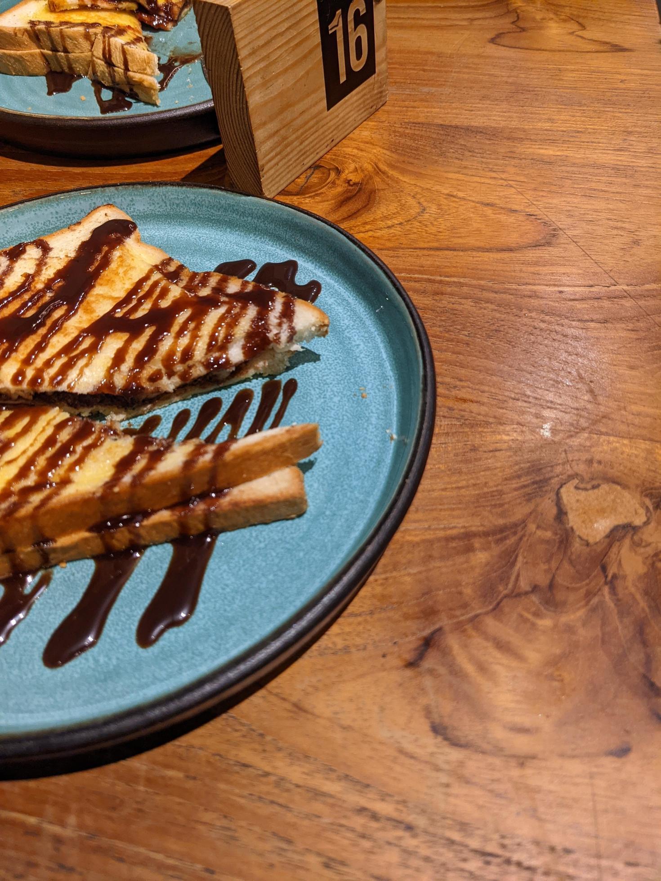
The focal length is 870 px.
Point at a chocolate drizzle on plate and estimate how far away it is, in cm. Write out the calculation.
Position in the image: (177, 588)
Edges: (145, 647), (206, 532)
Span in the image = √((206 − 145)² + (647 − 532)²) = 130 px
Physical span ≈ 4.5 cm
Depth = focal length × physical span ÷ span in the image = 870 × 4.5 ÷ 130 = 30.1 cm
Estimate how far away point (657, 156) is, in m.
0.42
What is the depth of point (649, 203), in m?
0.40
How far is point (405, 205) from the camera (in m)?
0.40
